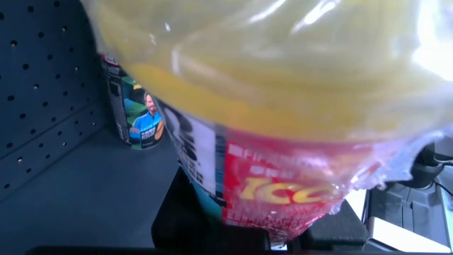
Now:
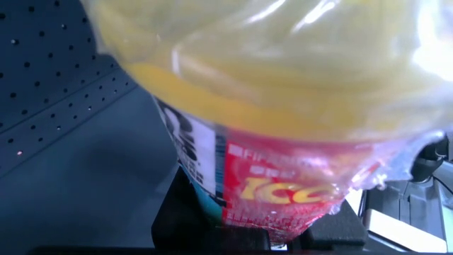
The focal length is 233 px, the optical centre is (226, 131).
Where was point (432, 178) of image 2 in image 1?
[434, 184]
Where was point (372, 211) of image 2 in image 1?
[375, 219]
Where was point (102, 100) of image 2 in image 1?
[106, 117]
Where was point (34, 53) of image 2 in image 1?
[42, 76]
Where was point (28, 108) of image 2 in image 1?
[36, 127]
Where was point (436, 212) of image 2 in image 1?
[439, 217]
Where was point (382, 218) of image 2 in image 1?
[385, 225]
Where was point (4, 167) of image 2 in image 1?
[13, 185]
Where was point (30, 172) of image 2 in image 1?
[37, 189]
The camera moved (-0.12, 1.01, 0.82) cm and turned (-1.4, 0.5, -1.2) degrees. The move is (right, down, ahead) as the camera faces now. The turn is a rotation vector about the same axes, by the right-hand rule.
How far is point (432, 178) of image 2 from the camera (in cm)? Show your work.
Match in image 1: (434, 184)
Lens distortion: small
With the camera's turn undone = (434, 184) rotated by (1.4, -0.5, 1.2) degrees = (428, 182)
Shift in x = 428 - 432 = -4 px, too small to triangulate
Depth ≈ 52.4 cm
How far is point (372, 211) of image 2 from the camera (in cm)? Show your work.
Match in image 1: (375, 219)
Lens distortion: small
With the camera's turn undone = (375, 219) rotated by (1.4, -0.5, 1.2) degrees = (369, 215)
Shift in y = 215 - 211 = 4 px, too small to triangulate
Depth ≈ 45.8 cm
